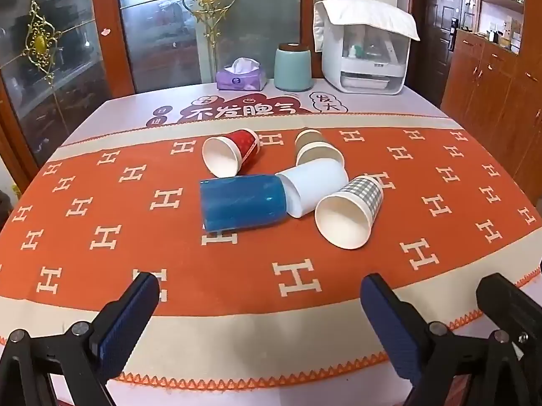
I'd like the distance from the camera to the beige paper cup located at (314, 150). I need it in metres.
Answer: 0.361
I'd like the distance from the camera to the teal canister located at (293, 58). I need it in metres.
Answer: 0.634
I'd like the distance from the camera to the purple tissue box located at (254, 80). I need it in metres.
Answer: 0.691
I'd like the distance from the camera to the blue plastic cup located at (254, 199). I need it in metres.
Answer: 0.311
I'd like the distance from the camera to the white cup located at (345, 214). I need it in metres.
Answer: 0.308
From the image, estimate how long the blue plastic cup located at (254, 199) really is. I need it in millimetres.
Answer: 104
